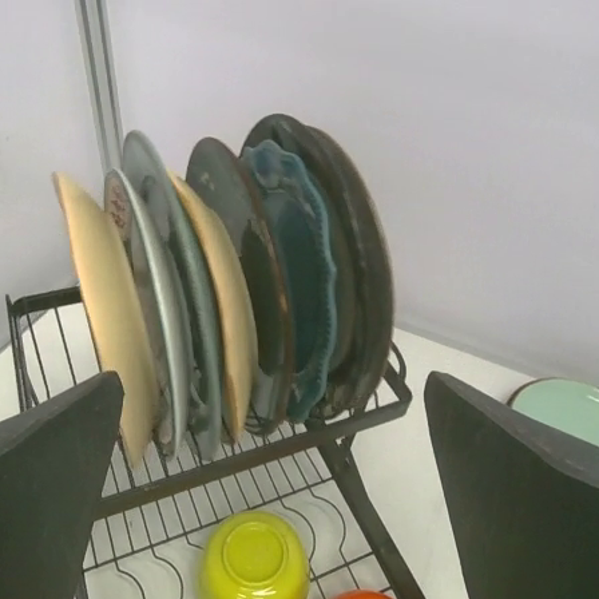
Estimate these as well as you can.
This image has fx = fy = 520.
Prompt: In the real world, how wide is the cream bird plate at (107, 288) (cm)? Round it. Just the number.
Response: 3

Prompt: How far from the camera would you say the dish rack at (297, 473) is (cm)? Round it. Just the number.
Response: 60

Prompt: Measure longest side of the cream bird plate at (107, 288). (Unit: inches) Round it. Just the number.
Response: 6

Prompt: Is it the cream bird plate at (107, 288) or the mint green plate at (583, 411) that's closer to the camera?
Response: cream bird plate

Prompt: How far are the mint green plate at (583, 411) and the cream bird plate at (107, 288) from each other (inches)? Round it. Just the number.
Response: 27

